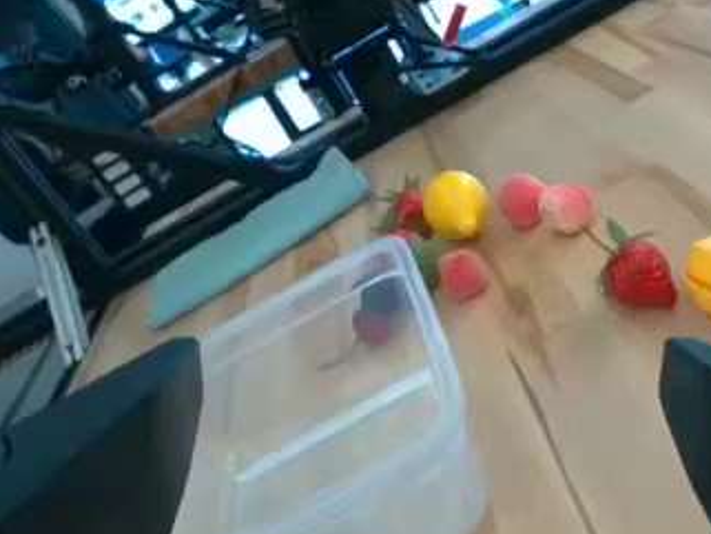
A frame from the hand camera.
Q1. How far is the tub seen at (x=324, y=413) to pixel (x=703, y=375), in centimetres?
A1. approximately 32.2 cm

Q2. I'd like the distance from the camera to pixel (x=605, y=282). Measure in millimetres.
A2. approximately 334 mm

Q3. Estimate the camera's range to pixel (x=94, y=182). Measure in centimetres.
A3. approximately 78.1 cm

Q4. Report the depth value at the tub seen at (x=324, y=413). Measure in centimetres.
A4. approximately 40.4 cm

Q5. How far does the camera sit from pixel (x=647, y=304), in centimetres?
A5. approximately 32.9 cm

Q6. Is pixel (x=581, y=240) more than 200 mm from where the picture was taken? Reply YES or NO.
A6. YES

